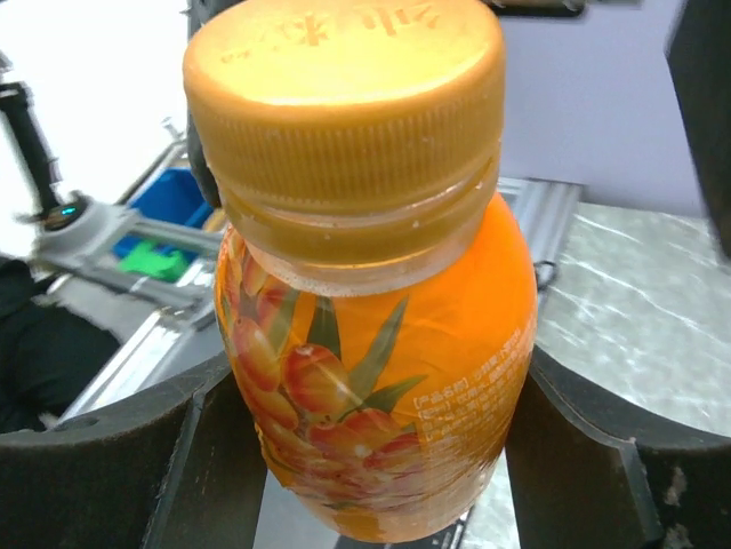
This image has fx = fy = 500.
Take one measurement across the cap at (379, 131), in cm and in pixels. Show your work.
Real size ≈ 3.6 cm
Opposite edges: (198, 131), (501, 131)
Size in the image = 501 - 198 = 303 px
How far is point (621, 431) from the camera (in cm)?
7.0
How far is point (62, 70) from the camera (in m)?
2.047
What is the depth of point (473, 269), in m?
0.076
